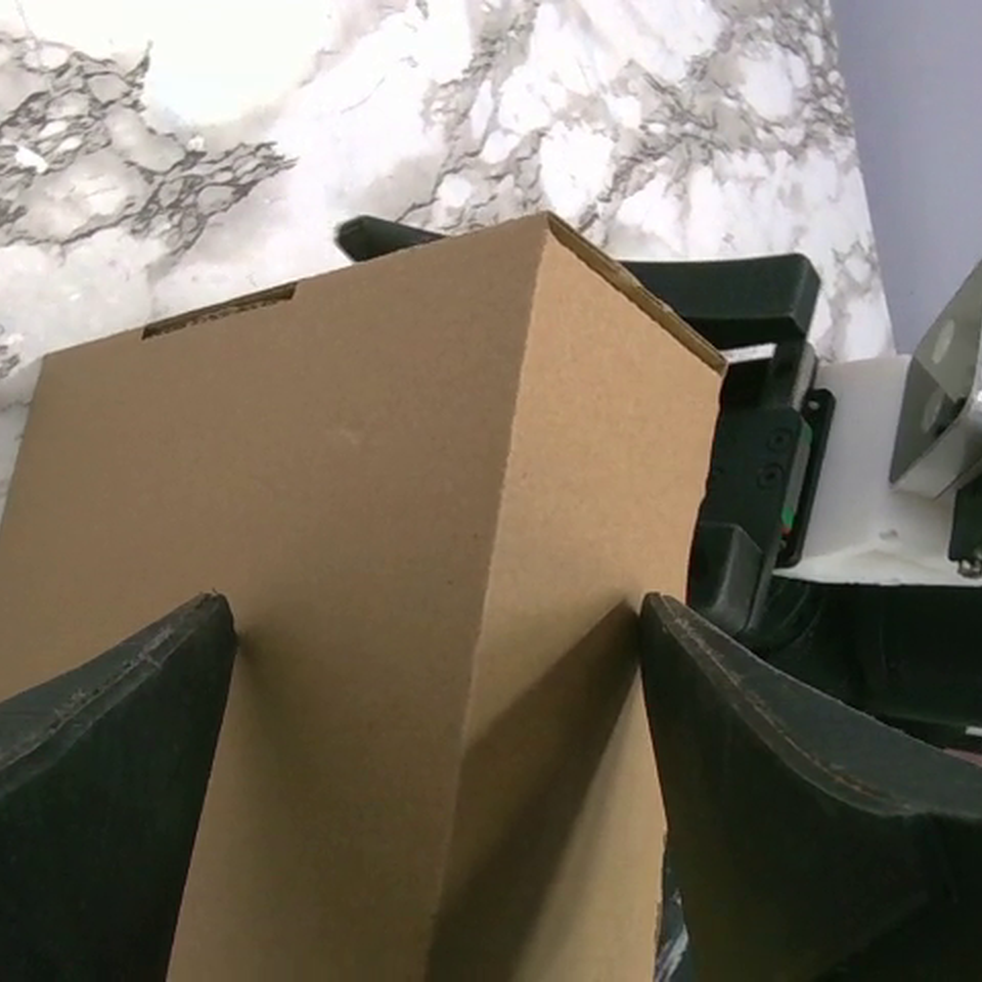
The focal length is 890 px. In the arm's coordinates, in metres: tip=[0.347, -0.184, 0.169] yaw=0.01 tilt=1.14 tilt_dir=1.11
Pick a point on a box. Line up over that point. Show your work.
Box: at (385, 449)
Spot straight below the gripper: (431, 613)
Error right in the picture: about -0.014 m
Error up in the picture: about 0.026 m
Picture right, in the arm's axes = (cos(yaw), sin(yaw)) = (cos(0.01), sin(0.01)) = (1.000, 0.010)
Picture up, in the arm's axes = (-sin(yaw), cos(yaw)) = (-0.010, 1.000)
Move = error right * picture right + error up * picture up = -0.014 * (1.000, 0.010) + 0.026 * (-0.010, 1.000) = (-0.014, 0.026) m
New position = tip + move = (0.347, -0.184) + (-0.014, 0.026) = (0.333, -0.158) m
Length of the move = sqrt((-0.014)^2 + 0.026^2) = 0.030 m
Lined up before moving (within 0.02 m)? 0.030 >= 0.02, so no
